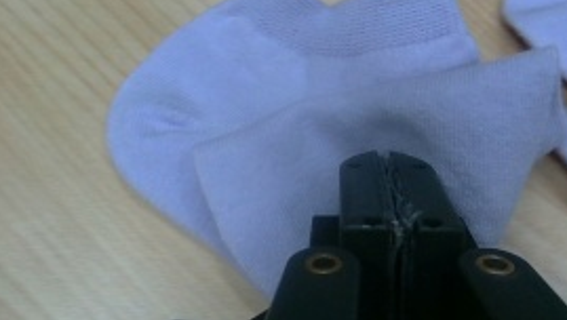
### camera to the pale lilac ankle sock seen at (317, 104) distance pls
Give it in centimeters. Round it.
10

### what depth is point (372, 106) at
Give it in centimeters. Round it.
10

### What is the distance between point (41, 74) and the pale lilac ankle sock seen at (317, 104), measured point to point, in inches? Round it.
3

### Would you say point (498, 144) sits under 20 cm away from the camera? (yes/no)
Yes.

